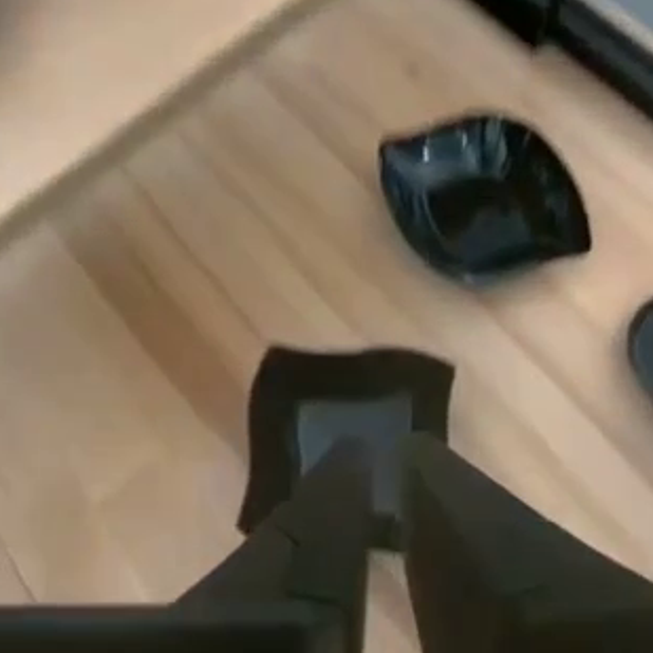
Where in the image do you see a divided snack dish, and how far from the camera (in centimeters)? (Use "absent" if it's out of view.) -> absent
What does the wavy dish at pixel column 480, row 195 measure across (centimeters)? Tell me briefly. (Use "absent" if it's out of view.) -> Something like 8.3 centimeters.
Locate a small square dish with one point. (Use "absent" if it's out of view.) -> column 349, row 413
